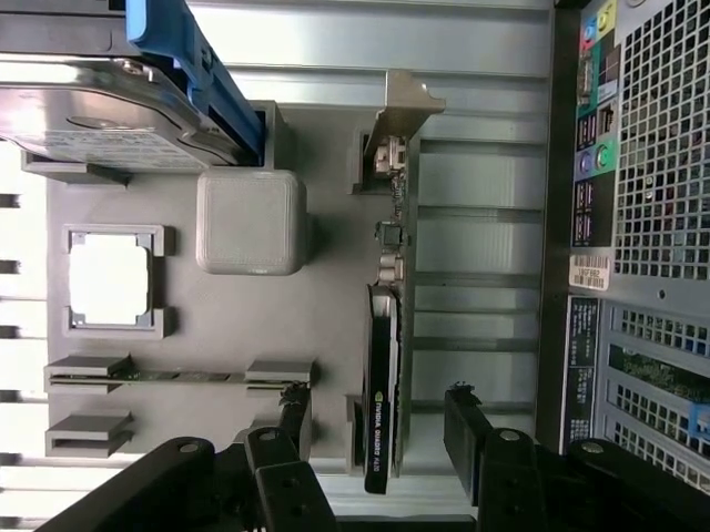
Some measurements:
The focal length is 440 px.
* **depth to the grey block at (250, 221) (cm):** 11.7
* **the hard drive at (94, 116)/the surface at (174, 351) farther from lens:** surface at (174, 351)
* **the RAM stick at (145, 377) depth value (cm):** 24.1
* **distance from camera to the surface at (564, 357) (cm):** 25.1
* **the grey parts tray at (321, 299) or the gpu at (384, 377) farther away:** grey parts tray
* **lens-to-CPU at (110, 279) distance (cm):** 24.2
